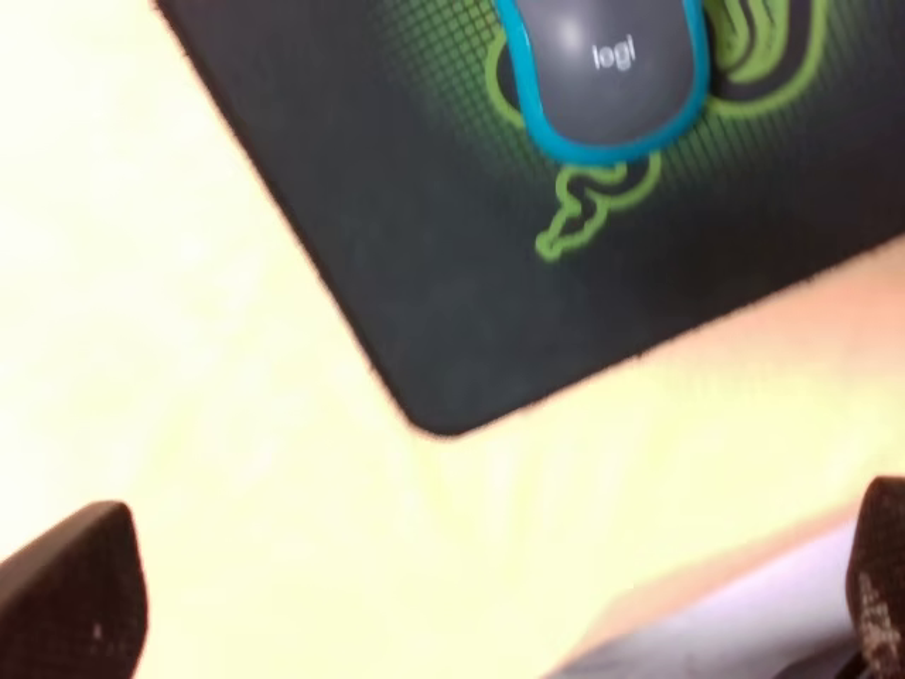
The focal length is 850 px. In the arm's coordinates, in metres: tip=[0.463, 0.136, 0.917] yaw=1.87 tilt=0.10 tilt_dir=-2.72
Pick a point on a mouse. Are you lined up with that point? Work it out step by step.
Mouse: at (611, 71)
Where the gripper would land: (474, 277)
Error right in the picture ≈ 0.036 m
Error up in the picture ≈ 0.066 m
Picture right, in the arm's axes = (cos(yaw), sin(yaw)) = (cos(1.87), sin(1.87)) = (-0.295, 0.956)
Picture up, in the arm's axes = (-sin(yaw), cos(yaw)) = (-0.956, -0.295)
Move = error right × picture right + error up × picture up = 0.036 × (-0.295, 0.956) + 0.066 × (-0.956, -0.295) = (-0.074, 0.015) m
Goal = tip + move = (0.463, 0.136) + (-0.074, 0.015) = (0.389, 0.151) m
Distance to move = √((-0.074)² + 0.015²) = 0.076 m
Lined up (within 0.02 m)? 0.076 ≥ 0.02, so no
